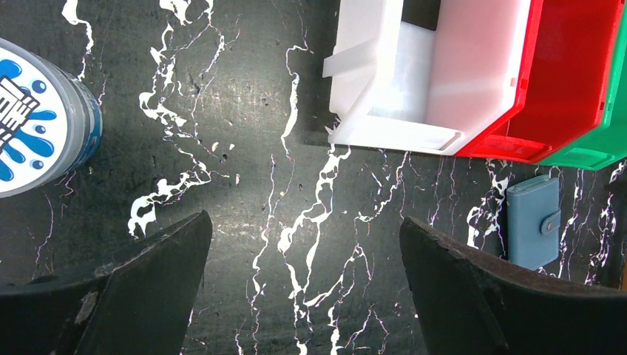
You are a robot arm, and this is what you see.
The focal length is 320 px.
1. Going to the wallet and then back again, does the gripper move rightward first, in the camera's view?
Yes.
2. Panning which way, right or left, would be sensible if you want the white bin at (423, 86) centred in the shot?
Right.
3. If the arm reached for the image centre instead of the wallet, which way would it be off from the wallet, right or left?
Left.
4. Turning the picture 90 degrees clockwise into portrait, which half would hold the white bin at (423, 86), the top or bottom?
Bottom.
